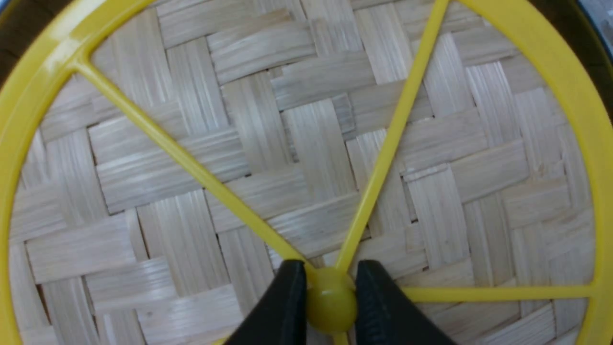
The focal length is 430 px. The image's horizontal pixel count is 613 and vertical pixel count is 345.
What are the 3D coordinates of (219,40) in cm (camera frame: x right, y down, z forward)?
(-2.7, -3.9, 12.1)

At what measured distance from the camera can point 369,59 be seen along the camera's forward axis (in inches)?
4.82

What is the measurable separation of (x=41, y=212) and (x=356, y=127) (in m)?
0.09

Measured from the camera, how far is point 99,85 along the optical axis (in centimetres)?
11.9

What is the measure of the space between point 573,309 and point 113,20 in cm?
15.5

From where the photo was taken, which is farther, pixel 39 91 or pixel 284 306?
pixel 39 91

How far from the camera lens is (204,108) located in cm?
11.9

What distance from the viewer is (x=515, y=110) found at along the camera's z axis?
126 mm

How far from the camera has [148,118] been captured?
0.12 metres

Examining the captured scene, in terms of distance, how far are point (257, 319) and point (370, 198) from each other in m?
0.05

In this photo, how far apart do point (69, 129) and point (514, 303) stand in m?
0.13

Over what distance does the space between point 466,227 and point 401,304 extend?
43 millimetres

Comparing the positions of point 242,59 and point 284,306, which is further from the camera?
point 242,59

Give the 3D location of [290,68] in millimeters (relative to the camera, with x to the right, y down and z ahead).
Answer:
(-7, -31, 120)

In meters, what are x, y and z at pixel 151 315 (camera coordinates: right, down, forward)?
(-0.044, 0.036, 0.118)

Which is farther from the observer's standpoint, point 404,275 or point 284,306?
point 404,275

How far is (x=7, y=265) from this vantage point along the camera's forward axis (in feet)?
0.39

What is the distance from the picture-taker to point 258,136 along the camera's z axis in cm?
11.9

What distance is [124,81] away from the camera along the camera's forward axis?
120 millimetres

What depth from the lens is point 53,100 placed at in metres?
0.12

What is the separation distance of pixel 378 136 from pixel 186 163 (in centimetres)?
5.3
